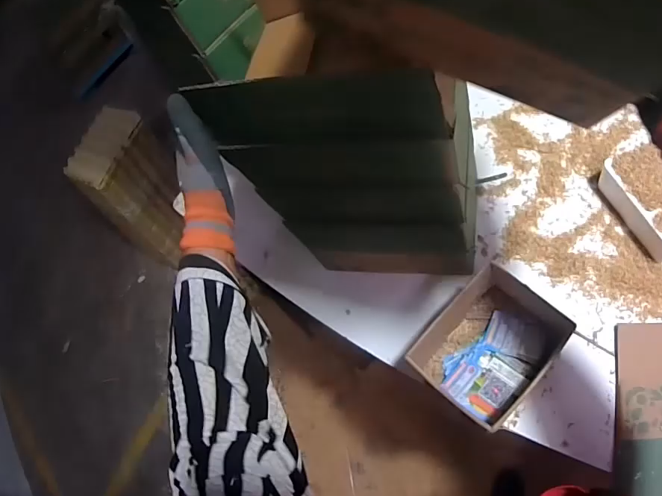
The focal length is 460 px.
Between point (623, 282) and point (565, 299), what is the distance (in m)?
0.101

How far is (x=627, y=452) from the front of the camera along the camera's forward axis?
51.3cm

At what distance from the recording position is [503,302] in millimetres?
632

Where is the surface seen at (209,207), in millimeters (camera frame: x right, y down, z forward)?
(-115, -33, 419)

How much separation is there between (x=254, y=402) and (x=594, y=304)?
1.742 ft

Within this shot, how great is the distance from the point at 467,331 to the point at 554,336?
0.443ft

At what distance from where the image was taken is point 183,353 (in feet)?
1.197

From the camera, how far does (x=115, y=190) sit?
1.575 meters

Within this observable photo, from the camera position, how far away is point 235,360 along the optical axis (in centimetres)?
37.1

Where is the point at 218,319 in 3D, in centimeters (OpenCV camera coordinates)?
(-9.7, 6.0, 37.9)

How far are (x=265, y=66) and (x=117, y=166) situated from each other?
1.225m

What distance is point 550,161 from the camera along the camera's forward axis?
74.1cm

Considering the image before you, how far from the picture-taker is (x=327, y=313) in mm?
765

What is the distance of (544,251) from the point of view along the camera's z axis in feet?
2.225

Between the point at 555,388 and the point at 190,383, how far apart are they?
0.504 metres

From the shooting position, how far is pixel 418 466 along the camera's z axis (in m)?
1.355

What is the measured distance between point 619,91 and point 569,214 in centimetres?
50.7

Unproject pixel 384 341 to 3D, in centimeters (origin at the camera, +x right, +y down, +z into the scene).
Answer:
(7.8, 14.6, 70.9)
